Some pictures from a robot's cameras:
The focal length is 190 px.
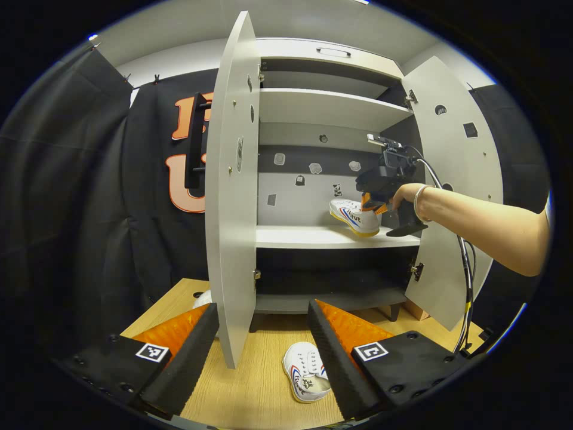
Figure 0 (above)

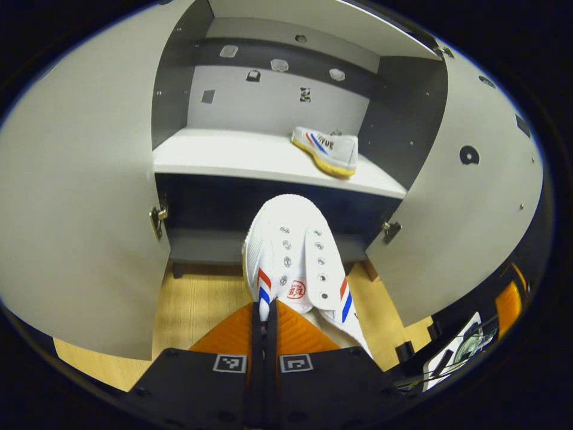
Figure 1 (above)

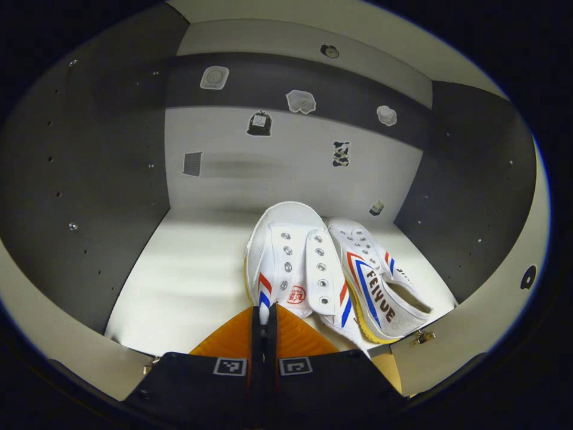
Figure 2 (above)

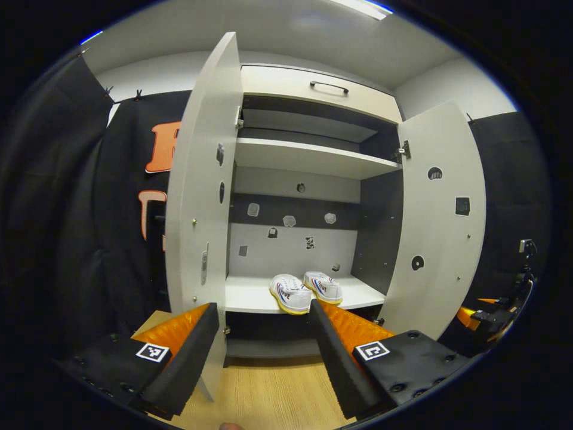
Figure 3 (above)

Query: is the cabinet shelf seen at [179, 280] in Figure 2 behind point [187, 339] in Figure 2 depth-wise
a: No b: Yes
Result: b
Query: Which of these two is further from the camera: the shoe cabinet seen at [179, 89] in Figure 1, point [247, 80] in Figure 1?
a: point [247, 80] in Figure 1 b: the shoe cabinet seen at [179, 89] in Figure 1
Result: a
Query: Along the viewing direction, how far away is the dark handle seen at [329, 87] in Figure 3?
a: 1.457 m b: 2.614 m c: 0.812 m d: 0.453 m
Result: d
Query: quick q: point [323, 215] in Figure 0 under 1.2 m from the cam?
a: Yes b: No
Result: a
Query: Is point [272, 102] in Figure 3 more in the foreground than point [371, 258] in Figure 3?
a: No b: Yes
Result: b
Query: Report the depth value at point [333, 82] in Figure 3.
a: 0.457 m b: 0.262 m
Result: a
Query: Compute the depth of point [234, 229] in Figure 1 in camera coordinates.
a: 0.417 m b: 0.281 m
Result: a
